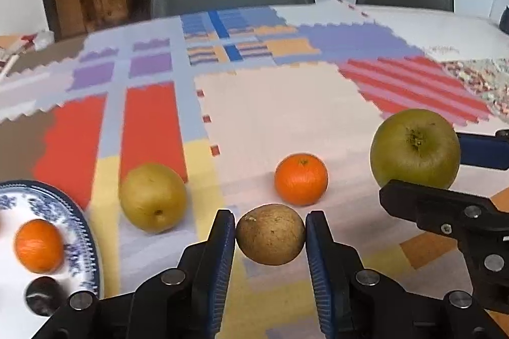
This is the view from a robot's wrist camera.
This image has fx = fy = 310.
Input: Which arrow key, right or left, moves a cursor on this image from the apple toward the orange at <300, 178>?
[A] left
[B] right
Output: [A]
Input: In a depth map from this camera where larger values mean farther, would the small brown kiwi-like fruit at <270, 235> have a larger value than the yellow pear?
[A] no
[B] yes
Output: [A]
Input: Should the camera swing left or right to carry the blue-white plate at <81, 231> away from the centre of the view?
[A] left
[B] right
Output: [B]
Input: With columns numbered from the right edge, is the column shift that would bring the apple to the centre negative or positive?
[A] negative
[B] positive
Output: [B]
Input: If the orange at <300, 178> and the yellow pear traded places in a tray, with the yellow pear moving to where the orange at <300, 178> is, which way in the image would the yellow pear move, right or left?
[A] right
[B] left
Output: [A]
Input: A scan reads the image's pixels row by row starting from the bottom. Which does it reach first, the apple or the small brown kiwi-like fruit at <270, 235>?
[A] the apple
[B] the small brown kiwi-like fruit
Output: [B]
